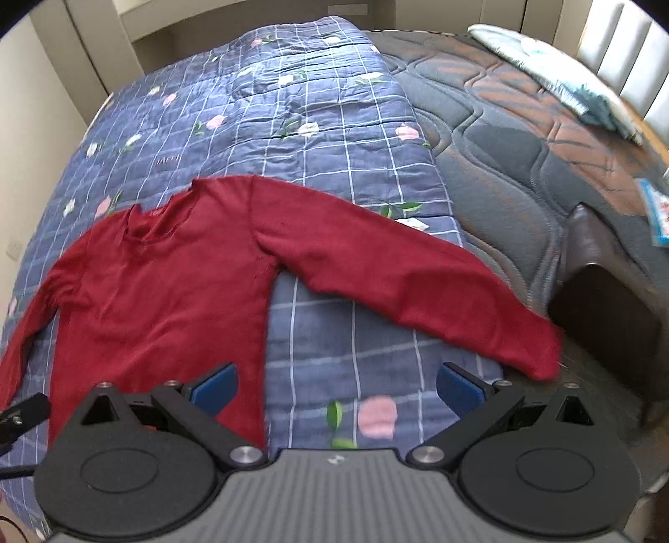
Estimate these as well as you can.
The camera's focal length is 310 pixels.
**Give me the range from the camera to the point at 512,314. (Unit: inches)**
13.3in

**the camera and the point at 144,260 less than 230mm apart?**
No

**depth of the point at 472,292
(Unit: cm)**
33.5cm

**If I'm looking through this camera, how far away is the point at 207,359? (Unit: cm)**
32.0cm

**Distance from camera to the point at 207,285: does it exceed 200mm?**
Yes

